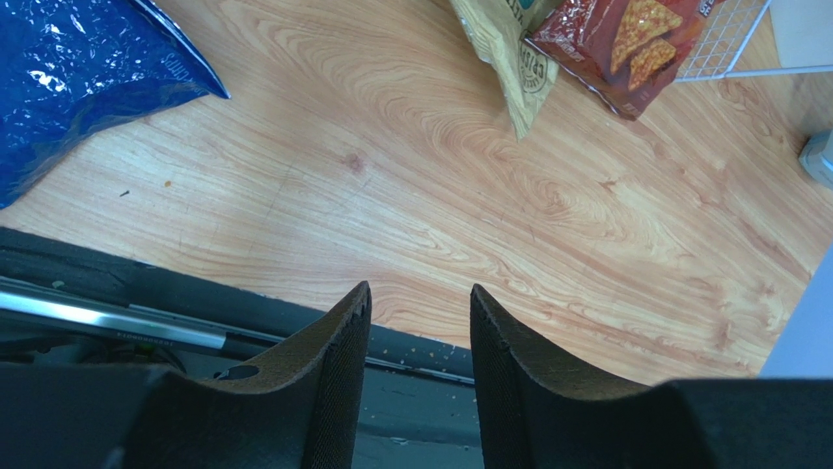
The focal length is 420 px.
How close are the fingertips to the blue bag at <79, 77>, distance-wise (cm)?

~17.6 centimeters

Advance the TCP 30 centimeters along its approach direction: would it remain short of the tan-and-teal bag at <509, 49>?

no

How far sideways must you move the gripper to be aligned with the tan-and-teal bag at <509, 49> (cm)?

right: 5.7 centimeters

